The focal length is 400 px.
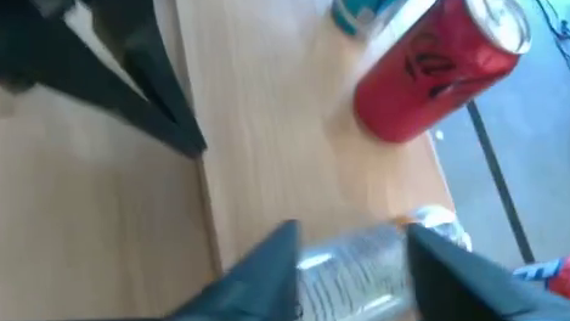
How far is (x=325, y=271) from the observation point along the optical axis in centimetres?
19.6

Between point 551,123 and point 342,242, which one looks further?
point 551,123

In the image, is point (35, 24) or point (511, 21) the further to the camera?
point (511, 21)

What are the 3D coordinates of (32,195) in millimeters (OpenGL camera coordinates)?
(-151, -21, -251)

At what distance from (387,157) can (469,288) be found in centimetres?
24.8

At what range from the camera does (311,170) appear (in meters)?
0.278

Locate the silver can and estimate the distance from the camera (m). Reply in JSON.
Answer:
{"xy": [356, 285], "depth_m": 0.199}

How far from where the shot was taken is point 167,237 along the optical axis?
0.269m

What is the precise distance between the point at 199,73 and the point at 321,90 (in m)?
0.093

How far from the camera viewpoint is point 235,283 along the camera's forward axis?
0.068m

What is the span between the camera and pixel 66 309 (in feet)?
0.769

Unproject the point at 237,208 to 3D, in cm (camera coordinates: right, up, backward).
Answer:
(-2.9, -3.0, -24.8)

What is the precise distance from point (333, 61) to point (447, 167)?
1456 mm

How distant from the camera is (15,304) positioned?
0.745 ft

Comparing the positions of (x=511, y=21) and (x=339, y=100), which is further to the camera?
(x=339, y=100)

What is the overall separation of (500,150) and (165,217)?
6.211ft

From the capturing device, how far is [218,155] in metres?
0.257

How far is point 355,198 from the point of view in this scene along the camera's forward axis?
0.282 metres
